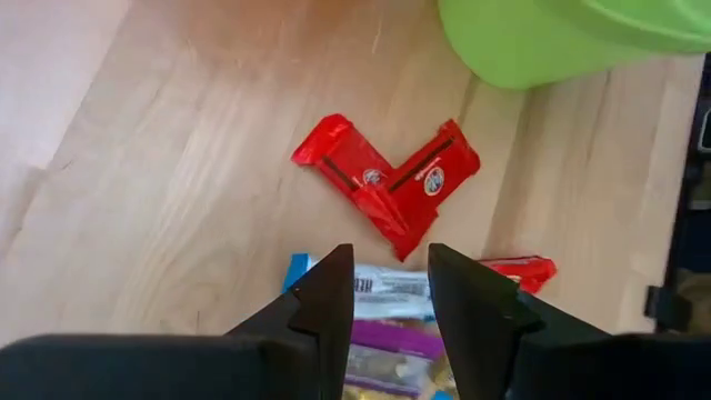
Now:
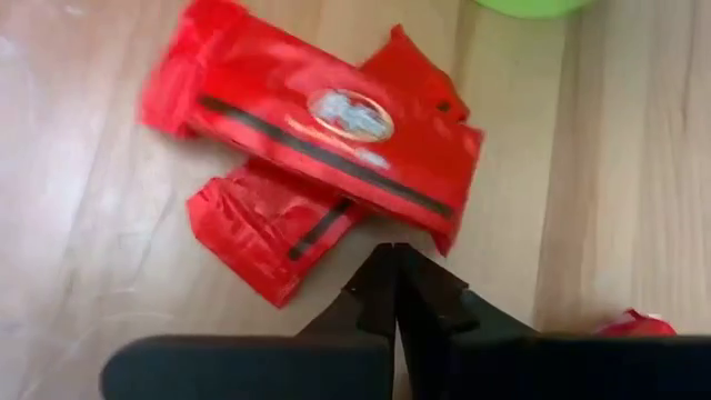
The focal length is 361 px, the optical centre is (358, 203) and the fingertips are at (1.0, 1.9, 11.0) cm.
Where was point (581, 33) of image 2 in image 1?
[534, 99]
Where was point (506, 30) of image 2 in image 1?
[490, 94]
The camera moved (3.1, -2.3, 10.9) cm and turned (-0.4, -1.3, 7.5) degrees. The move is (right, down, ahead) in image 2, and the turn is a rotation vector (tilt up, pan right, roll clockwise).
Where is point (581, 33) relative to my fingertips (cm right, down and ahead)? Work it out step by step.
Same point in image 1: (534, 99)
Lens distortion: small
Without the rotation = (534, 99) rotated by (0.4, 1.3, -7.5) degrees = (529, 72)
Shift in x = 529 − 581 = -52 px
Pixels from centre = 529 − 358 = 171 px
Depth = (focal length × move right − pixels from centre × move ahead) ÷ shift = (361 × 3.1 − 171 × 10.9) ÷ (-52) = (1119.1 − 1863.9) ÷ (-52) = -744.8 ÷ (-52) = 14.3 cm
Right of the camera ≈ 9.0 cm
Down from the camera ≈ -6.8 cm
From the fingertips = (right, down, depth) − fingertips = (9.0, -6.8, 14.3) − (1.0, 1.9, 11.0) = (8.0, -8.7, 3.3) cm
Between the fingers? no
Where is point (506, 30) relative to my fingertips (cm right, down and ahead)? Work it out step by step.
Same point in image 1: (490, 94)
Lens distortion: small
Without the rotation = (490, 94) rotated by (0.4, 1.3, -7.5) degrees = (484, 73)
Shift in y = 73 − 30 = 43 px
Pixels from centre = 73 − 203 = -130 px
Depth = (focal length × move down − pixels from centre × move ahead) ÷ shift = (361 × (-2.3) − (-130) × 10.9) ÷ 43 = (-830.3 − (-1417)) ÷ 43 = 586.7 ÷ 43 = 13.6 cm
Right of the camera = (x − centre x) × depth ÷ focal length = (506 − 358) × 13.6 ÷ 361 = 5.6 cm
Down from the camera = (y − centre y) × depth ÷ focal length = (30 − 203) × 13.6 ÷ 361 = -6.5 cm
From the fingertips = (right, down, depth) − fingertips = (5.6, -6.5, 13.6) − (1.0, 1.9, 11.0) = (4.6, -8.4, 2.6) cm
Between the fingers? no
